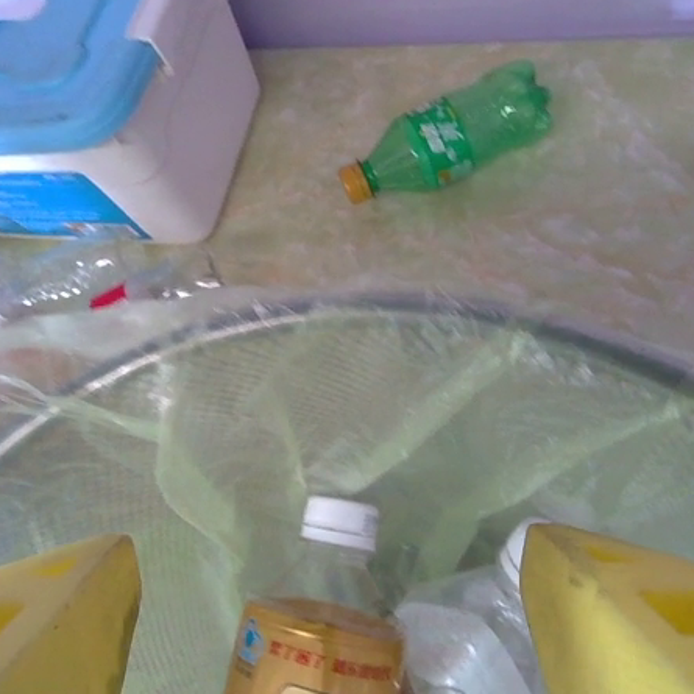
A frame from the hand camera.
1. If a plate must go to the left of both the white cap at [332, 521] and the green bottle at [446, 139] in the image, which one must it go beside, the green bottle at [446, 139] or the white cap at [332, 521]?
The white cap.
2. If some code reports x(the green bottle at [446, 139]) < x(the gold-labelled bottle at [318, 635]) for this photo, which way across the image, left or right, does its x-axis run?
Left.
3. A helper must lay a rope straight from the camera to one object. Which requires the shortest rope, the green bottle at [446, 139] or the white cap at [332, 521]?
The white cap.
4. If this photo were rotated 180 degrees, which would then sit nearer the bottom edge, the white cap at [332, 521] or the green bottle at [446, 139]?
The green bottle.
